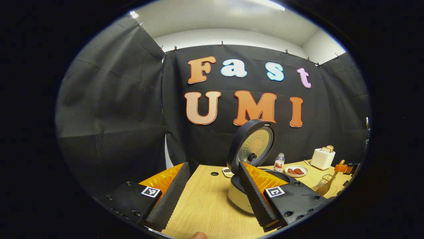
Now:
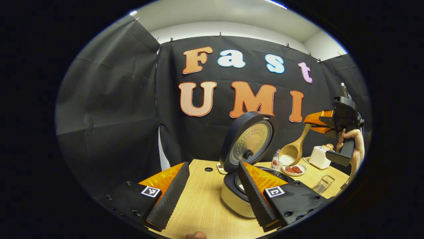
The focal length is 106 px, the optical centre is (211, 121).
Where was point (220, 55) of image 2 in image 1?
[223, 64]
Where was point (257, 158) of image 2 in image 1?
[260, 160]
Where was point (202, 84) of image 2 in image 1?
[207, 94]
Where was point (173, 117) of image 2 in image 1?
[179, 125]
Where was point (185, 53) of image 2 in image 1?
[189, 62]
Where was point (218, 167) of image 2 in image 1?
[224, 171]
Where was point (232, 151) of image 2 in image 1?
[238, 156]
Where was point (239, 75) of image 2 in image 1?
[242, 85]
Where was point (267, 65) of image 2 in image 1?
[268, 74]
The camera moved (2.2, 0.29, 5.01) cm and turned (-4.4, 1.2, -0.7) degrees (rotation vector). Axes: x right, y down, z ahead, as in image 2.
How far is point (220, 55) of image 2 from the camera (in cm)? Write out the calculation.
In image 1: (223, 64)
Lens distortion: too large to triangulate
Estimated depth ~ 75.8 cm
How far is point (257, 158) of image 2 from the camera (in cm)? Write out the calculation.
In image 1: (260, 160)
Lens distortion: too large to triangulate
Estimated depth ~ 37.4 cm
